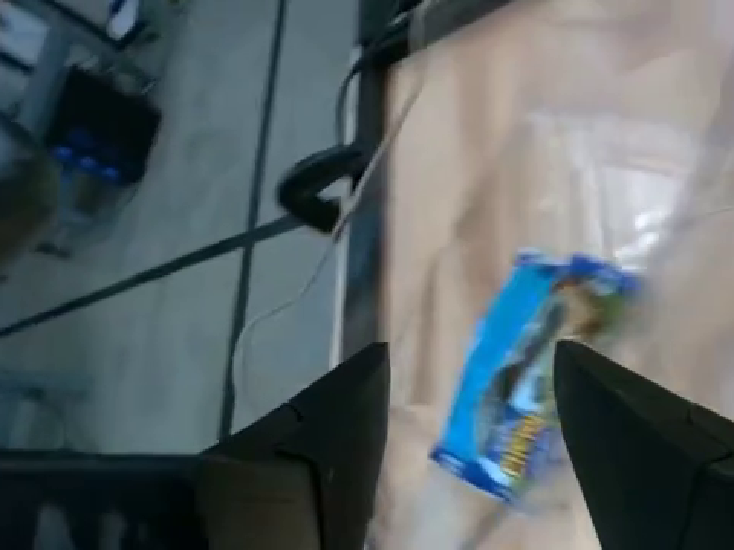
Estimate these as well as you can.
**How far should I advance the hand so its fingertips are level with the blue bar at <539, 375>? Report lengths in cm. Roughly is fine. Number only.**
12

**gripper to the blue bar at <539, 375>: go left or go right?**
right

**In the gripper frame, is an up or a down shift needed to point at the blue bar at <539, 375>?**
down

